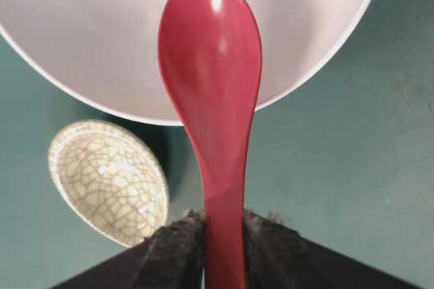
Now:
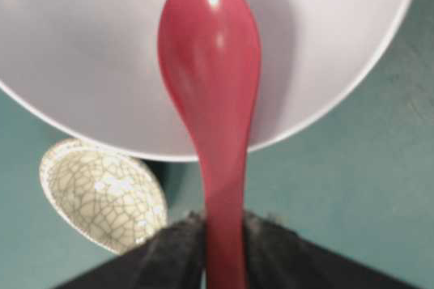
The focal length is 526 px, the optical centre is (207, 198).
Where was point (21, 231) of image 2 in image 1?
[27, 227]
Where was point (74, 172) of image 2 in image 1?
[81, 159]
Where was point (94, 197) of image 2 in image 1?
[99, 187]
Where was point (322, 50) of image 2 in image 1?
[312, 21]
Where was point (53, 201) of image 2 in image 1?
[60, 186]
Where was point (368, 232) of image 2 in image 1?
[363, 226]
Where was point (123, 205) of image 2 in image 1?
[127, 196]
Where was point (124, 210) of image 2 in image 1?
[127, 201]
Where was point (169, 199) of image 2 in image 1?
[171, 192]
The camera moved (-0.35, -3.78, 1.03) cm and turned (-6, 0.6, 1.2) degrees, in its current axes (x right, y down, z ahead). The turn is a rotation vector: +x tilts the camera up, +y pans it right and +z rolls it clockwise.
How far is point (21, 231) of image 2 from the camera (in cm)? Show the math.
Same point in image 1: (27, 227)
Lens distortion: small
Without the rotation = (27, 227) rotated by (6, -0.6, -1.2) degrees = (21, 176)
Disparity in y = 176 - 231 = -55 px
Pixels from centre = 176 - 198 = -22 px
Depth = (focal length * move down - pixels from centre * move ahead) / disparity = (526 * (-3.78) - (-22) * 1.03) / (-55) = (-1988.28 - (-22.66)) / (-55) = -1965.62 / (-55) = 35.7 cm
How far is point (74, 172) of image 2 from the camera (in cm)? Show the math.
Same point in image 1: (81, 159)
Lens distortion: small
Without the rotation = (81, 159) rotated by (6, -0.6, -1.2) degrees = (72, 106)
Disparity in y = 106 - 172 = -66 px
Pixels from centre = 106 - 198 = -92 px
Depth = (focal length * move down - pixels from centre * move ahead) / disparity = (526 * (-3.78) - (-92) * 1.03) / (-66) = (-1988.28 - (-94.76)) / (-66) = -1893.52 / (-66) = 28.7 cm
